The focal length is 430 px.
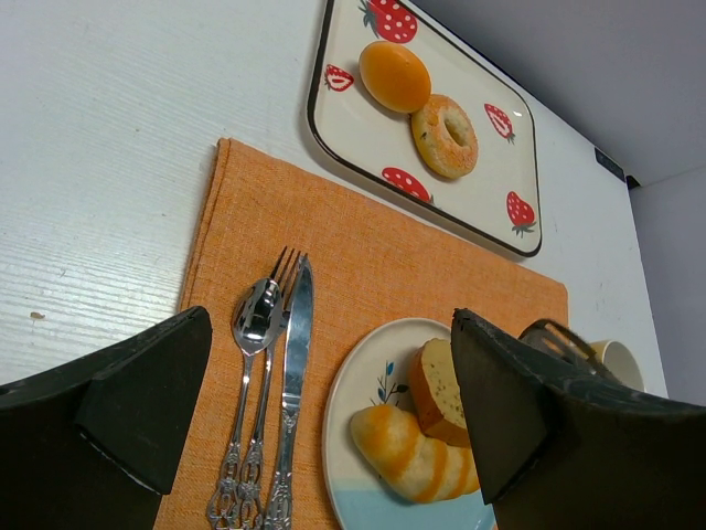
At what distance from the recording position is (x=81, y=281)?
26.6cm

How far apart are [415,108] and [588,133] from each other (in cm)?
49.1

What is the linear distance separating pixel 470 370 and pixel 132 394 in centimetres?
9.0

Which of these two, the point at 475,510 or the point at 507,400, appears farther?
the point at 475,510

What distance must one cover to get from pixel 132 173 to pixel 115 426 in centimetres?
25.7

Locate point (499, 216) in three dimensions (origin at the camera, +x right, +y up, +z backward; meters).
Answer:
(0.195, 0.066, -0.544)

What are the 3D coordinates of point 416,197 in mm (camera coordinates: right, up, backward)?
(77, 77, -463)

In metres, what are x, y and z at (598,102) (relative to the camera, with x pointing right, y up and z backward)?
(0.425, 0.280, -0.718)

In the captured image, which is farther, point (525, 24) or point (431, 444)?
point (525, 24)

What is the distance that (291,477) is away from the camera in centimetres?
30.3

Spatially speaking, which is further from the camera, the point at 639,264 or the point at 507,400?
the point at 639,264

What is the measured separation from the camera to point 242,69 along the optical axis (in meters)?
0.379

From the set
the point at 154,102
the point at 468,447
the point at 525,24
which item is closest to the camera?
the point at 154,102

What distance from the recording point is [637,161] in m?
0.823

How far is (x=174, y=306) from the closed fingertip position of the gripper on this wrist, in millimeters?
181

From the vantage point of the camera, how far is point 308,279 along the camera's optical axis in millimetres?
353

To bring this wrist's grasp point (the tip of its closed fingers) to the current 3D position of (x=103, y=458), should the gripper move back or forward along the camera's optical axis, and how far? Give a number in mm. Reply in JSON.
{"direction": "back", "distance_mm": 67}

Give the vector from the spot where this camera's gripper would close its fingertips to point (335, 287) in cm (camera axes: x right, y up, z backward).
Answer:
(-0.2, 0.1, -21.8)

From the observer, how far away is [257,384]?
1.007 ft

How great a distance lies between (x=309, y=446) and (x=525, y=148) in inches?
20.34

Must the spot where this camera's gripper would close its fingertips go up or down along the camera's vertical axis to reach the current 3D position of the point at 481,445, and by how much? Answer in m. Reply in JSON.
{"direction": "down", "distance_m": 0.031}

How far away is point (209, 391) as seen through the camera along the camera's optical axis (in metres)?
0.282

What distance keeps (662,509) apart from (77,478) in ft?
0.296

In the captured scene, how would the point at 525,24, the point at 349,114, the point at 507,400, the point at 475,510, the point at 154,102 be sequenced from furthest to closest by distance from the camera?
the point at 525,24 → the point at 349,114 → the point at 475,510 → the point at 154,102 → the point at 507,400

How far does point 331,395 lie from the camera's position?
0.328 metres

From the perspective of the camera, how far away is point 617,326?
656 mm

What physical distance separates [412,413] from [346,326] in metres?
0.094
